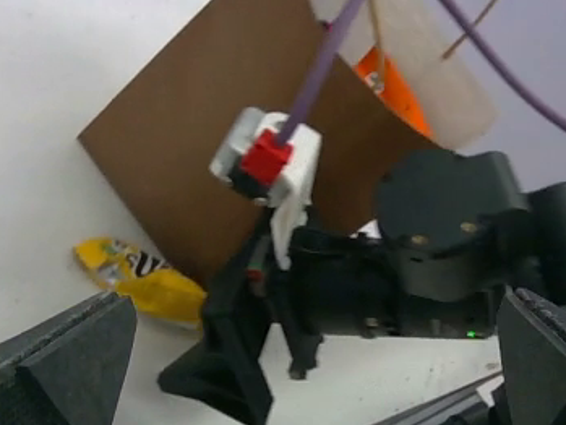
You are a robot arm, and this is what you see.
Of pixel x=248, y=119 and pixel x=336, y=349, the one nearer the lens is pixel x=248, y=119.
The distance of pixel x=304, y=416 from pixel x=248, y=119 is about 32.3 centimetres.
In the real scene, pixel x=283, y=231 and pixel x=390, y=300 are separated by 7.1 centimetres, point to point.
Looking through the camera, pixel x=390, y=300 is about 34.6 centimetres away.
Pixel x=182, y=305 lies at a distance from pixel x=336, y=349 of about 20.7 centimetres.
